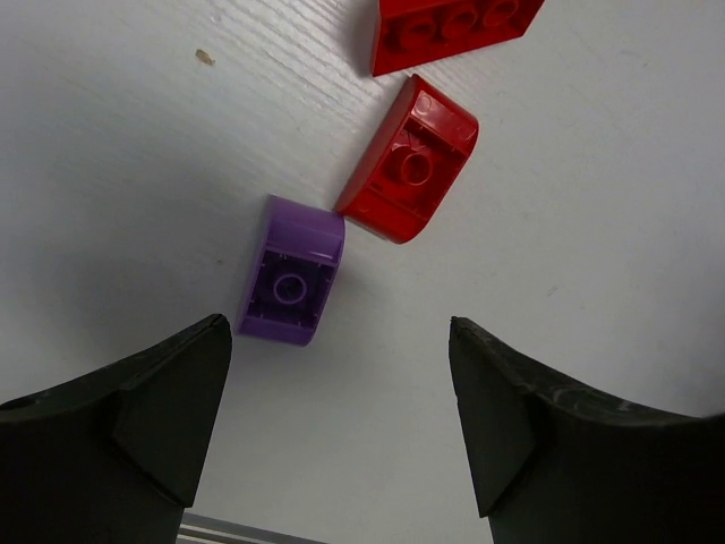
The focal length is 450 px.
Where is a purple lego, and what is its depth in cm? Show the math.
Location: (300, 248)
Endpoints: (276, 339), (310, 207)
Apparent size = √((310 − 276)² + (339 − 207)²) = 136 px
Real size ≈ 5.7 cm
Depth = focal length × real size / apparent size = 450 × 5.7 / 136 = 18.9 cm
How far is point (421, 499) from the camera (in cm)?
27.9
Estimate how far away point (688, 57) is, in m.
0.206
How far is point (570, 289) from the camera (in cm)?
24.2
